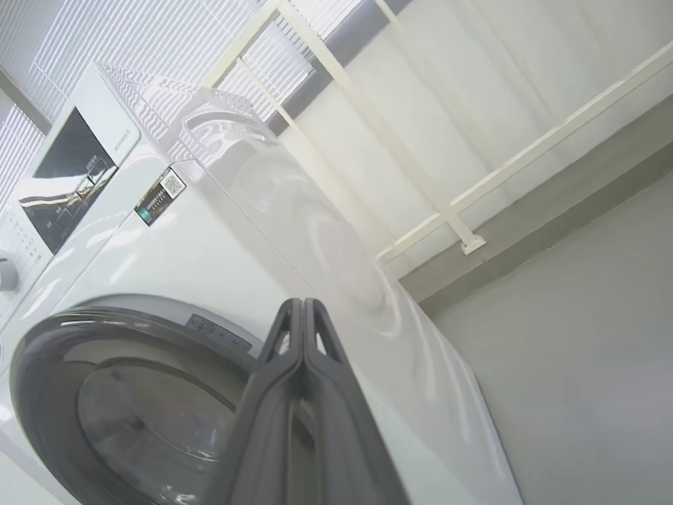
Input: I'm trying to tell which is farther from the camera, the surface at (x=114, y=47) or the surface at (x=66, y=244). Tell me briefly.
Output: That's the surface at (x=114, y=47).
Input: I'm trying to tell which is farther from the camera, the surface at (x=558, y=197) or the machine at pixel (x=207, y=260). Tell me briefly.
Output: That's the surface at (x=558, y=197).
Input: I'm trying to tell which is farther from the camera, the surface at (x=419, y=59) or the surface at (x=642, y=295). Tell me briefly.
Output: That's the surface at (x=419, y=59).
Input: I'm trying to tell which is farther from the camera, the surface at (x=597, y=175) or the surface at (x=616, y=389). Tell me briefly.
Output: That's the surface at (x=597, y=175).
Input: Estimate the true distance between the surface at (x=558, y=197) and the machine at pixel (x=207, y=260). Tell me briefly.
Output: ~111.5 centimeters
